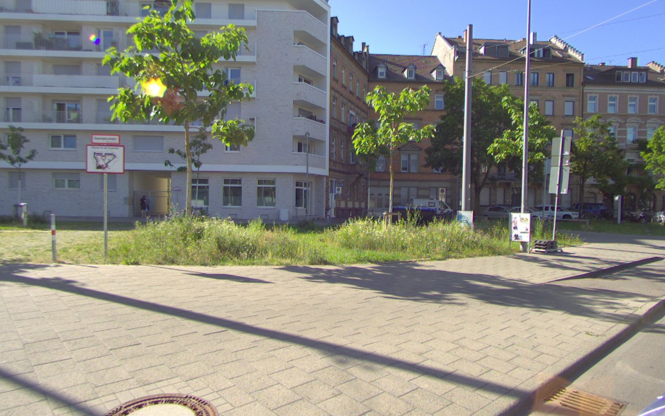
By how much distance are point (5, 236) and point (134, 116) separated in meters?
6.98

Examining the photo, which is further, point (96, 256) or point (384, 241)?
point (384, 241)

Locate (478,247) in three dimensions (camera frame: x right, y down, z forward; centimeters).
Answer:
(430, 113, 1262)

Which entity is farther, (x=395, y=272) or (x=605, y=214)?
(x=605, y=214)

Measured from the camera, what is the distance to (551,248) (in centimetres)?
1401

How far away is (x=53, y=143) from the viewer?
32.8 meters

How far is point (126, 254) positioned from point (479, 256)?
9124 mm

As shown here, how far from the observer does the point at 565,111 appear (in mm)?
52310

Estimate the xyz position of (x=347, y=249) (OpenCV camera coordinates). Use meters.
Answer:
(0.41, 1.16, 12.11)

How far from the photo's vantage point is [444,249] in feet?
38.5

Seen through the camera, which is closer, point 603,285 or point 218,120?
point 603,285

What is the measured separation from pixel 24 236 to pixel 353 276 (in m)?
12.4

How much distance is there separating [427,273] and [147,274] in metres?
5.37

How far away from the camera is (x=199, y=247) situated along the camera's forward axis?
9.74 m

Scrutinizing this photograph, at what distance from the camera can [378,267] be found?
899 centimetres

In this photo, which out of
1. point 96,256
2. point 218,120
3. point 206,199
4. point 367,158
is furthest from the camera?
point 206,199

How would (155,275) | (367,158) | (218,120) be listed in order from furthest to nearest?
1. (367,158)
2. (218,120)
3. (155,275)

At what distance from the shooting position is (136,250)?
9.44 m

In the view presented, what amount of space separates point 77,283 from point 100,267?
1416 millimetres

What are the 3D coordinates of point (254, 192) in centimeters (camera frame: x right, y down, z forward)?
(-652, -123, 3434)

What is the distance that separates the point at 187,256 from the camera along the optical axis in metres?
9.21

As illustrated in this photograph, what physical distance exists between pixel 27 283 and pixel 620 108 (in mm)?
62864

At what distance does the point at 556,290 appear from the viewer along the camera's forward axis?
7489 millimetres
